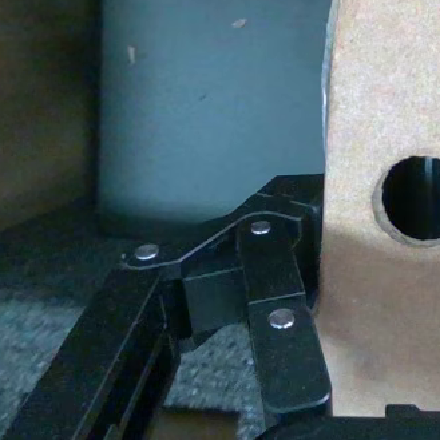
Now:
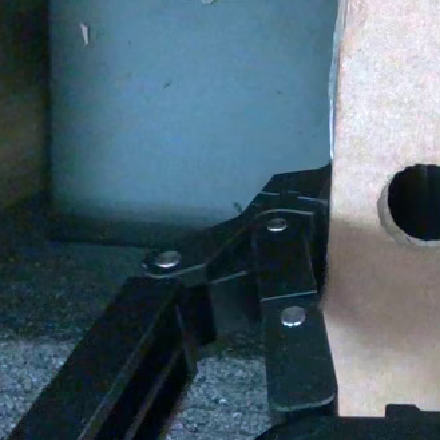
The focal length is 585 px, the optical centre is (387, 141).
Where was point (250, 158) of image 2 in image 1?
[272, 163]
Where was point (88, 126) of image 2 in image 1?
[132, 134]
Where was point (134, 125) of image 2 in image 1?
[171, 133]
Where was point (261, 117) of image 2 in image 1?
[282, 126]
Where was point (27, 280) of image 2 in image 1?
[81, 264]
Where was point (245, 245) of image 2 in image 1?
on the gripper
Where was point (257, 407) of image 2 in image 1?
hidden
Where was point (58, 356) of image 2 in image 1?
hidden
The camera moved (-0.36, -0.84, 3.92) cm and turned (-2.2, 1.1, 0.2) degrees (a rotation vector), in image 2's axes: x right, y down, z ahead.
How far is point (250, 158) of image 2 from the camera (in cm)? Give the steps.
In image 1: (272, 163)
Lens distortion: small
Without the rotation = (272, 163) rotated by (2.2, -1.1, -0.2) degrees = (260, 141)
Shift in y = 141 - 158 = -17 px
Pixels from centre = 141 - 141 = 0 px
Depth = (focal length · move down - pixels from centre · move ahead) / shift = (585 · (-0.84) - 0 · 3.92) / (-17) = (-491.4 - 0) / (-17) = -491.4 / (-17) = 28.9 cm
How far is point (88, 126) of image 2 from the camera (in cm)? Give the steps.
In image 1: (132, 134)
Lens distortion: small
Without the rotation = (132, 134) rotated by (2.2, -1.1, -0.2) degrees = (118, 112)
Shift in x = 118 - 88 = 30 px
Pixels from centre = 118 - 387 = -269 px
Depth = (focal length · move right - pixels from centre · move ahead) / shift = (585 · (-0.36) - (-269) · 3.92) / 30 = (-210.6 - (-1054.48)) / 30 = 843.88 / 30 = 28.1 cm
